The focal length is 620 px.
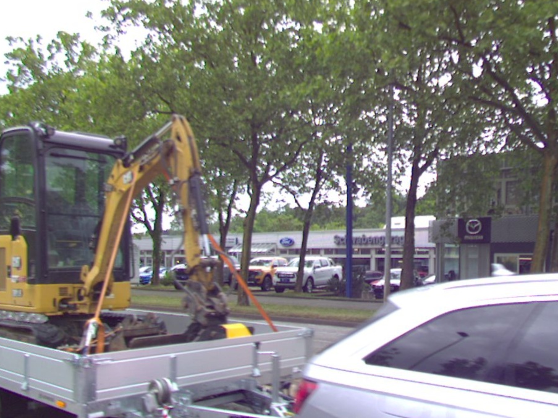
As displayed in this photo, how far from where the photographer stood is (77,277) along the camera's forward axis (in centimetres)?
631

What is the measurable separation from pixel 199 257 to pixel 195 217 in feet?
1.03

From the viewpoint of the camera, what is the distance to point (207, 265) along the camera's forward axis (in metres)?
4.88

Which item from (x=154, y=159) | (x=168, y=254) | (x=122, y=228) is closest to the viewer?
(x=168, y=254)

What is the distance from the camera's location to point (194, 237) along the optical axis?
5054mm

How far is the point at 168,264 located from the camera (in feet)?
15.5

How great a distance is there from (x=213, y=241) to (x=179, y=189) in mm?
516

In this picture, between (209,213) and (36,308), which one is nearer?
(209,213)

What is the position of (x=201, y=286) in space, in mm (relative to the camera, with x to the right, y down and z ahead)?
(-594, 588, 4856)

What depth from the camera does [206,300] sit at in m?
4.76

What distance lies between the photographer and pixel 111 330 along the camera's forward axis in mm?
6536

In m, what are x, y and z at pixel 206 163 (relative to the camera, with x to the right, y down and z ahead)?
(-0.59, -0.36, 5.26)

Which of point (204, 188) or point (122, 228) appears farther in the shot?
point (122, 228)

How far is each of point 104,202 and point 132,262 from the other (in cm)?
95

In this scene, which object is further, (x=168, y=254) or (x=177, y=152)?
(x=177, y=152)

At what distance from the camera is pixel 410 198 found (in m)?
24.3

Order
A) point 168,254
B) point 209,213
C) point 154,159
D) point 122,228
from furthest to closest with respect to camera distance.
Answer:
1. point 122,228
2. point 154,159
3. point 209,213
4. point 168,254

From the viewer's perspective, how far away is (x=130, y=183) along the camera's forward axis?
5.72 metres

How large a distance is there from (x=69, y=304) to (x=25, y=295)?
40 cm

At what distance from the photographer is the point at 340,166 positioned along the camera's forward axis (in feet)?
57.9

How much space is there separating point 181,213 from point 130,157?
3.34 feet

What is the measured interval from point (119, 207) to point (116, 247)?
948mm

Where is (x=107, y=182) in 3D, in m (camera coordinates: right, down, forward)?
(-1.51, -0.22, 5.77)
